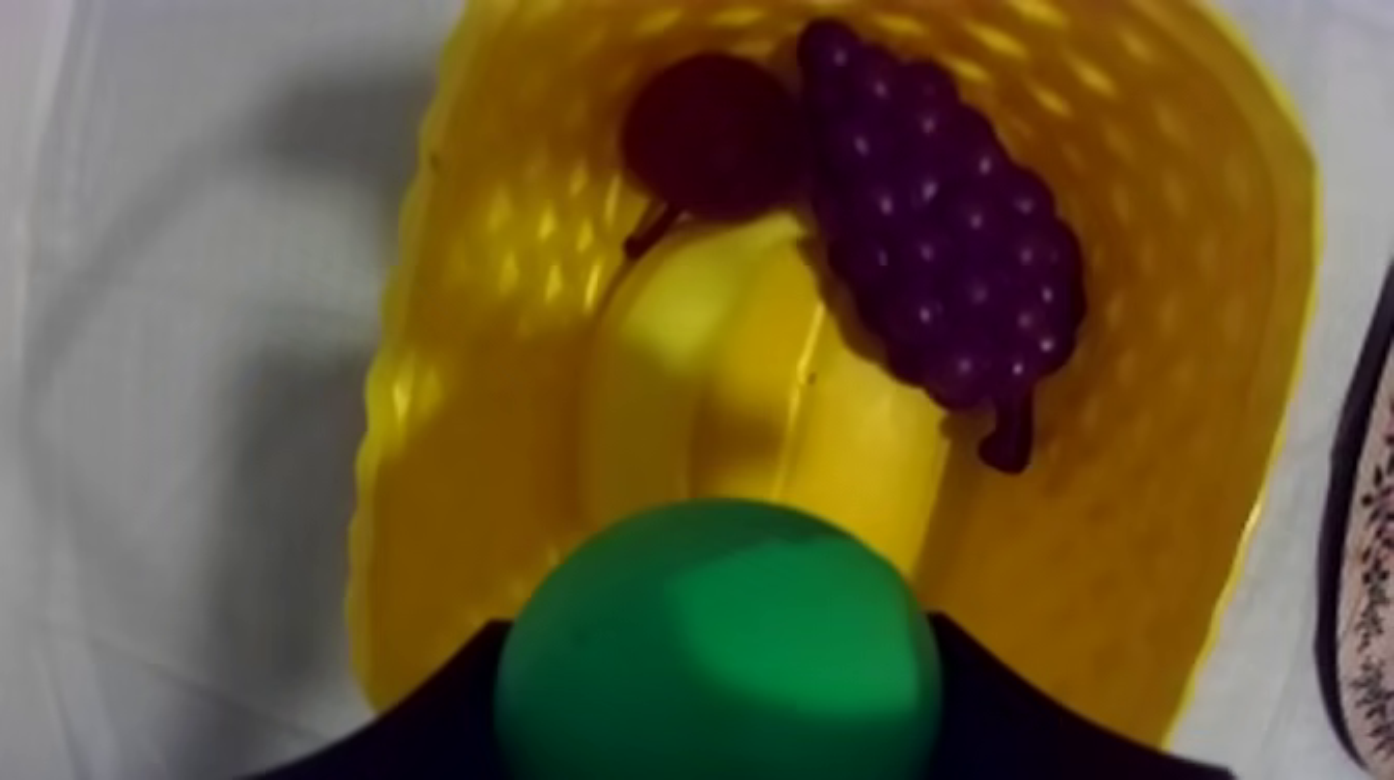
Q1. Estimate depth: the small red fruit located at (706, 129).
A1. Depth: 214 mm.

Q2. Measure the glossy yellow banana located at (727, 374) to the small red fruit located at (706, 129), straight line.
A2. The distance is about 71 mm.

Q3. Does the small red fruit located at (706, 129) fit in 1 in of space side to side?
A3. no

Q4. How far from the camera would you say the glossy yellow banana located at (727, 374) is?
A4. The glossy yellow banana located at (727, 374) sits about 234 mm away.

